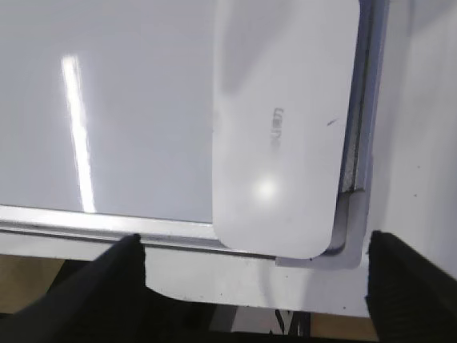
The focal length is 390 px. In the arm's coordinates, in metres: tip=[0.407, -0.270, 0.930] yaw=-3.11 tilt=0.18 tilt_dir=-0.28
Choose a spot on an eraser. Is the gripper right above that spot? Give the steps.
Eraser: at (281, 118)
Going straight down, the gripper lands at: (275, 178)
Offset right in the picture ≈ 0.001 m
Offset up in the picture ≈ 0.029 m
Picture right, in the arm's axes = (cos(yaw), sin(yaw)) = (cos(-3.11), sin(-3.11)) = (-1.000, -0.032)
Picture up, in the arm's axes = (-sin(yaw), cos(yaw)) = (0.032, -1.000)
Move = offset right × picture right + offset up × picture up = 0.001 × (-1.000, -0.032) + 0.029 × (0.032, -1.000) = (0.000, -0.029) m
Target = tip + move = (0.407, -0.270) + (0.000, -0.029) = (0.407, -0.299) m
Length of the move = √(0.000² + (-0.029)²) = 0.029 m
Lined up (within 0.02 m)? 0.029 ≥ 0.02, so no
